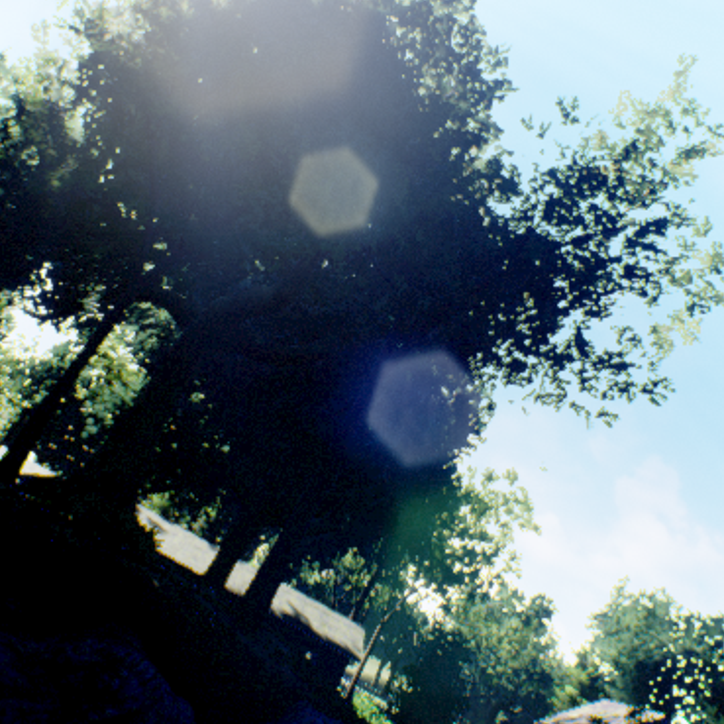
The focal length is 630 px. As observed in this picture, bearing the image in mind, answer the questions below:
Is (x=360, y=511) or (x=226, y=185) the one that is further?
(x=360, y=511)

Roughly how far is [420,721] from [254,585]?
23549mm

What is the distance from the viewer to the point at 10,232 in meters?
31.1

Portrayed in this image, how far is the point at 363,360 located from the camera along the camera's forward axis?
38.0 metres

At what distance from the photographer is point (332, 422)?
39.2 m

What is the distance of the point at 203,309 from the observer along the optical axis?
109 ft

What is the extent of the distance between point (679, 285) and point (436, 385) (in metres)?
12.8

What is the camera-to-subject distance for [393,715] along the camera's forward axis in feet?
123

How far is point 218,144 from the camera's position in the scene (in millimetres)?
25713

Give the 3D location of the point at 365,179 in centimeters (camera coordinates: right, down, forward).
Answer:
(17, -762, 2519)

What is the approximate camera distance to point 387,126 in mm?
22015

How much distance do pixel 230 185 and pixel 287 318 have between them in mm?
8760

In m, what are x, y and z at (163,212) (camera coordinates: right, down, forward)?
(-9.17, -7.02, 28.60)

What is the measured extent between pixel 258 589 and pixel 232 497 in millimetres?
33017

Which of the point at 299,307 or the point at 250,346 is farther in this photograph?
the point at 299,307

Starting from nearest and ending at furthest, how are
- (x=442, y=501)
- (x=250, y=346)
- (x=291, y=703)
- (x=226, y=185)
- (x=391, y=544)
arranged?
1. (x=291, y=703)
2. (x=226, y=185)
3. (x=250, y=346)
4. (x=391, y=544)
5. (x=442, y=501)

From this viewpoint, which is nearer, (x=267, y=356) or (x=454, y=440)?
(x=267, y=356)

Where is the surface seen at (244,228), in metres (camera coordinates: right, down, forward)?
(-5.48, -6.33, 28.78)

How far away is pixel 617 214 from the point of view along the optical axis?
16880 millimetres

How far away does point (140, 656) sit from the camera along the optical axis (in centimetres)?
1202

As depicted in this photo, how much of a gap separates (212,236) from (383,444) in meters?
16.8

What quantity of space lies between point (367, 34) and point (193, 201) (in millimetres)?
10516

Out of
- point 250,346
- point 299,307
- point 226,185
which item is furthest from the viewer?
point 299,307
